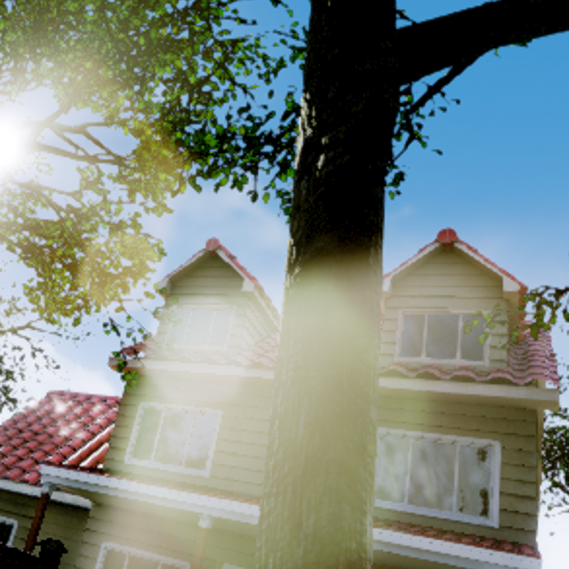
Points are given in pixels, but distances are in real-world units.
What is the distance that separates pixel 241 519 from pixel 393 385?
3.72 metres

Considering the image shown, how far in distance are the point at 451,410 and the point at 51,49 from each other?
12.6 metres

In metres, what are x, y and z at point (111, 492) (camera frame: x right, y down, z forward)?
(-3.01, 3.63, 10.34)

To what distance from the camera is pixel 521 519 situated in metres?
10.5

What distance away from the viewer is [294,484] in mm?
2990

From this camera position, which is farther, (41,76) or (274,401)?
(41,76)

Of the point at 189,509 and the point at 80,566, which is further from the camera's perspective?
the point at 80,566

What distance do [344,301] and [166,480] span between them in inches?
374

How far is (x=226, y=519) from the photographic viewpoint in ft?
32.1

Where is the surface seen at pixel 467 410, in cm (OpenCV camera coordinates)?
(303, 220, 1158)

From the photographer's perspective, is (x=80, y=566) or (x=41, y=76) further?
(x=41, y=76)

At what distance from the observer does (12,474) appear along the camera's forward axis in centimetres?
1377

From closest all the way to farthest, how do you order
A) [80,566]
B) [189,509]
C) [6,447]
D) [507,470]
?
[189,509], [507,470], [80,566], [6,447]

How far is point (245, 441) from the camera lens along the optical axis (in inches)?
484

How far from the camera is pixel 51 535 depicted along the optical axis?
43.6 ft

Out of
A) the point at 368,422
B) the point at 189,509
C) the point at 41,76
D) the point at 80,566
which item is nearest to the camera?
the point at 368,422

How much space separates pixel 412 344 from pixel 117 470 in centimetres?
640

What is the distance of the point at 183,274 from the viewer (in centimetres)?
1469

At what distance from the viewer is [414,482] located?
11232mm

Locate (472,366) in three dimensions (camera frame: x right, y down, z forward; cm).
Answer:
(321, 147, 1194)

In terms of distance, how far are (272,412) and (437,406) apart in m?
9.00

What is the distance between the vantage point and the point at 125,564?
1168 centimetres

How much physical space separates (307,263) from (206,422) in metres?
9.95
